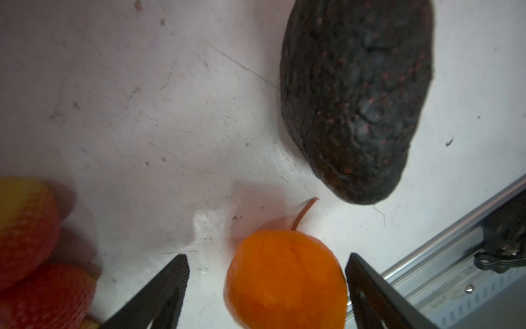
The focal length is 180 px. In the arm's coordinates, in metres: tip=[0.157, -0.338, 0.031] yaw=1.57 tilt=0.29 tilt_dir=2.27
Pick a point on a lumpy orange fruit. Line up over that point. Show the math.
Lumpy orange fruit: at (285, 287)
Going straight down, the gripper lands at: (263, 268)
Gap right in the picture ~ 0.006 m
Gap up in the picture ~ 0.006 m (measured in the arm's xy plane; from this camera angle, the point appears below the landing spot)
Picture right, in the arm's axes = (cos(yaw), sin(yaw)) = (cos(1.57), sin(1.57)) = (0.001, 1.000)
Picture up, in the arm's axes = (-sin(yaw), cos(yaw)) = (-1.000, 0.001)
Move = gap right * picture right + gap up * picture up = 0.006 * (0.001, 1.000) + 0.006 * (-1.000, 0.001) = (-0.006, 0.006) m
Goal = tip + move = (0.157, -0.338) + (-0.006, 0.006) = (0.151, -0.332) m
Distance to move = sqrt((-0.006)**2 + 0.006**2) = 0.008 m
Lined up already (within 0.02 m)? 0.008 < 0.02, so yes
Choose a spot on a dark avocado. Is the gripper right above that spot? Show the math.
Dark avocado: at (357, 65)
Going straight down, the gripper lands at: (263, 268)
Gap right in the picture ~ 0.024 m
Gap up in the picture ~ 0.086 m
Picture right, in the arm's axes = (cos(yaw), sin(yaw)) = (cos(1.57), sin(1.57)) = (0.001, 1.000)
Picture up, in the arm's axes = (-sin(yaw), cos(yaw)) = (-1.000, 0.001)
Move = gap right * picture right + gap up * picture up = 0.024 * (0.001, 1.000) + 0.086 * (-1.000, 0.001) = (-0.086, 0.024) m
Goal = tip + move = (0.157, -0.338) + (-0.086, 0.024) = (0.071, -0.314) m
Distance to move = sqrt((-0.086)**2 + 0.024**2) = 0.089 m
Lined up (within 0.02 m)? 0.089 >= 0.02, so no
